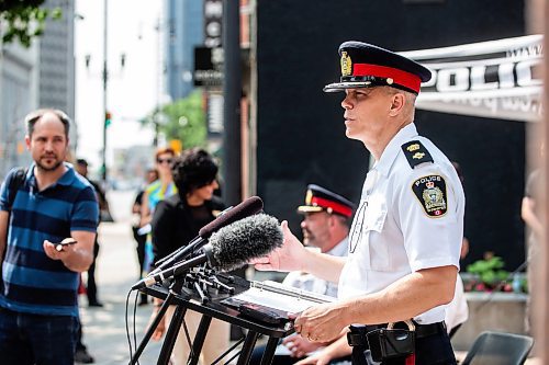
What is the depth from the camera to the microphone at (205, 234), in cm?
584.8
